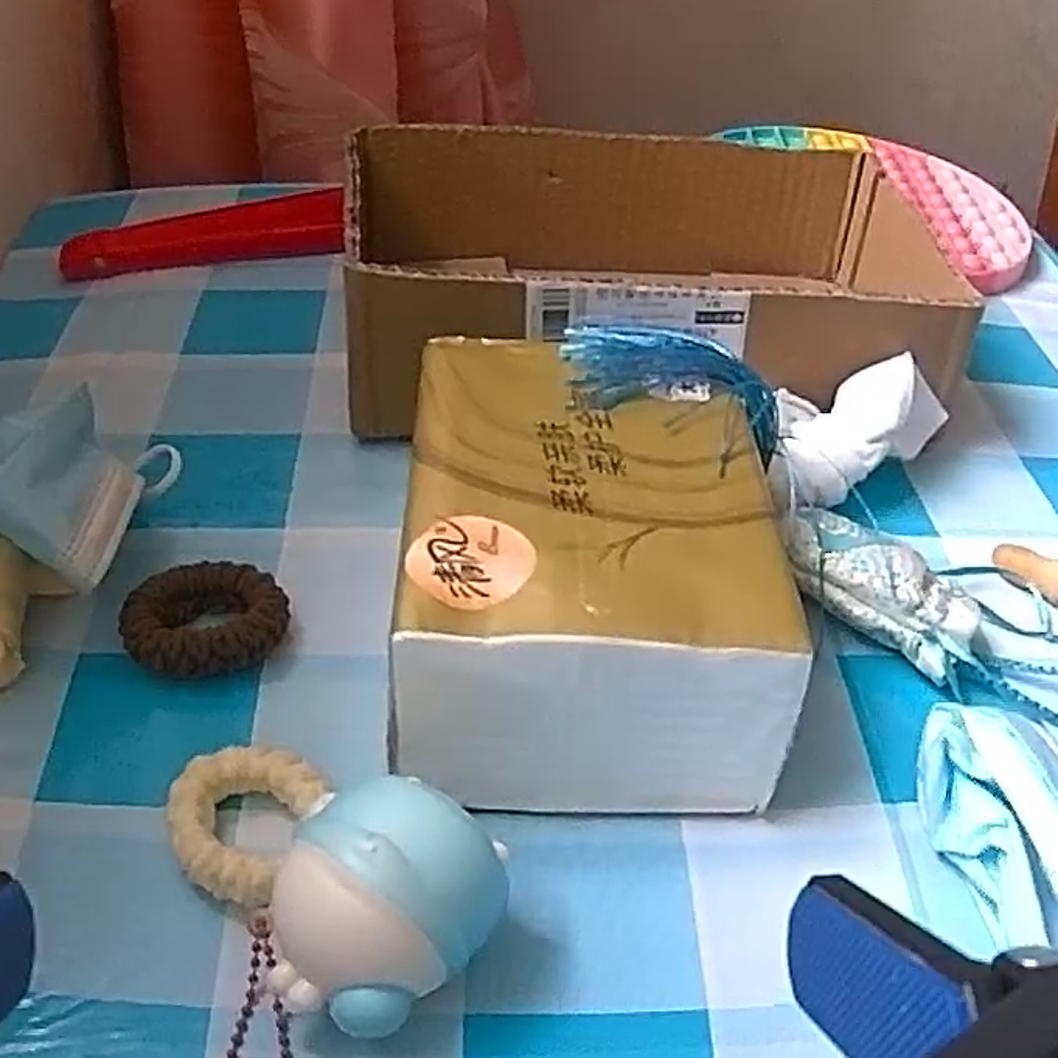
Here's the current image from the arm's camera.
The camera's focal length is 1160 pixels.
Measured in 3D, the distance from the blue face mask at 1009,811 to the cardboard box at 793,257 is 12.5 inches.
In reality, the pale blue soft toy at 395,887 is 2.2 inches wide.
For the cardboard box at 793,257 versus the pale blue soft toy at 395,887, closer to the camera is the pale blue soft toy.
